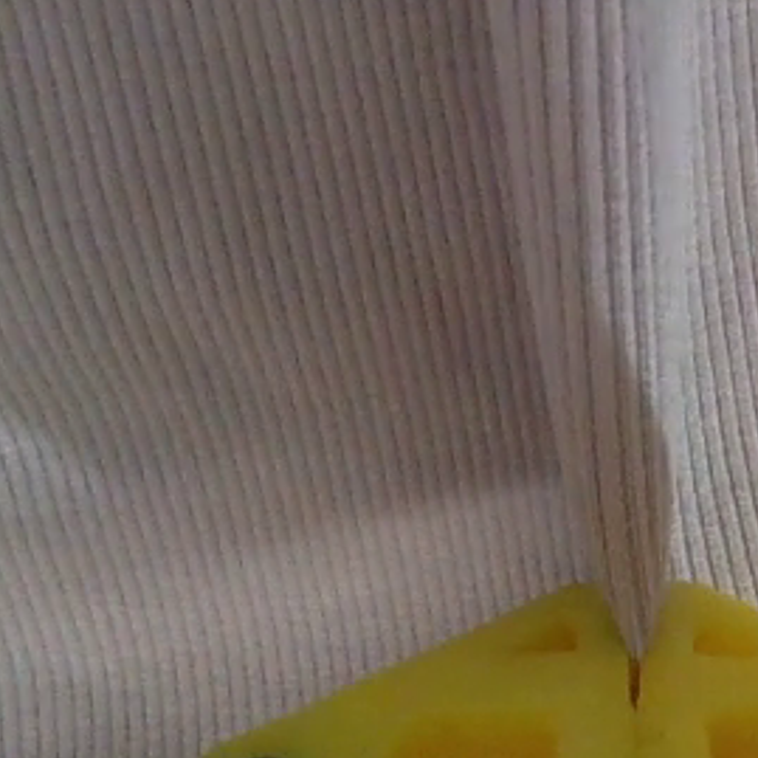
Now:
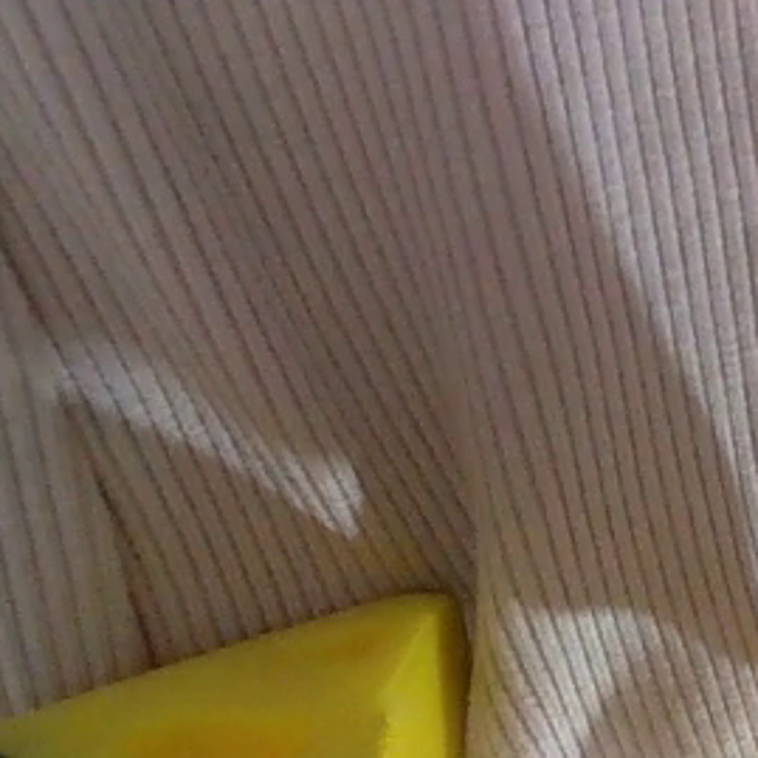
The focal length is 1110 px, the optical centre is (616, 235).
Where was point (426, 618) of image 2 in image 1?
on the gripper
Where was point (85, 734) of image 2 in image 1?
on the gripper
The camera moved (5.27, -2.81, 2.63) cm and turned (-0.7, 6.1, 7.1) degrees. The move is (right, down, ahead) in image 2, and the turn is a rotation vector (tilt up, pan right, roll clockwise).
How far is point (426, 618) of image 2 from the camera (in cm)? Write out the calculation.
In image 1: it moves with the camera, so can't triangulate
Depth by eye ≈ 8.3 cm
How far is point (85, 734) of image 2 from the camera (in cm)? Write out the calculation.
In image 1: it moves with the camera, so can't triangulate
Depth by eye ≈ 6.6 cm
